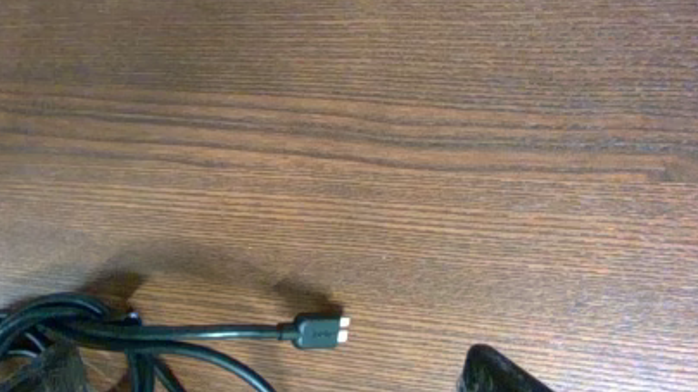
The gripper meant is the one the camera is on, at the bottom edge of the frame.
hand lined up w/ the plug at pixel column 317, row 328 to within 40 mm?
no
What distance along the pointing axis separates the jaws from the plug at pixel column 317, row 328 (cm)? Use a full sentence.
Ignoring sideways offset, the plug at pixel column 317, row 328 is ahead of the fingertips along the gripper's axis by 12.3 cm.
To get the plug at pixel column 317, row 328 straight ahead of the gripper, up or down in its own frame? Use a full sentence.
For pointing at the plug at pixel column 317, row 328, the required vertical shift in gripper coordinates is down.
